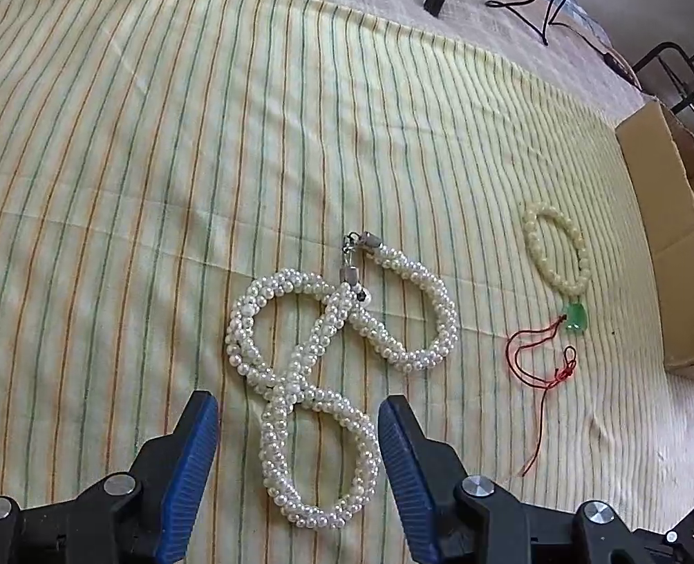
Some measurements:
The z-distance from the camera to pixel column 45, row 309 is 11.7cm.
By my estimate, pixel column 601, row 386 is 22.1cm from the camera.
Measured from the camera, pixel column 136, row 135 is 15.2cm away.
Pixel column 303, row 36 sits 21.4cm from the camera.
The camera is separated from pixel column 104, row 376 by 12.0cm.
Pixel column 160, row 222 is at a depth of 14.6cm.
From where the picture was taken, pixel column 169, row 208 is about 14.9cm away.
